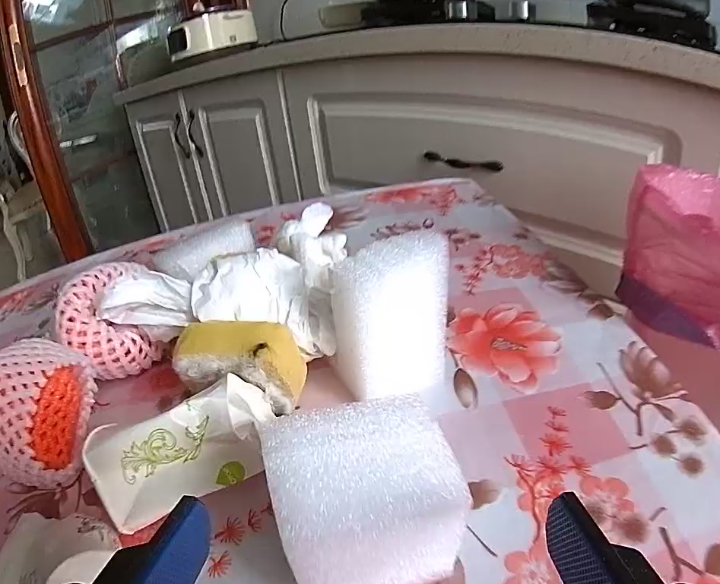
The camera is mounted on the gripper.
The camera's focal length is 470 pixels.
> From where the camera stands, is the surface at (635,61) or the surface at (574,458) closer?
Comparing how far the surface at (635,61) and the surface at (574,458) are from the camera, the nearer is the surface at (574,458).
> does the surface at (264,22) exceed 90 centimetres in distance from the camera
Yes
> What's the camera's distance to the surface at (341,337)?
The range from the camera to the surface at (341,337) is 24.8 centimetres.
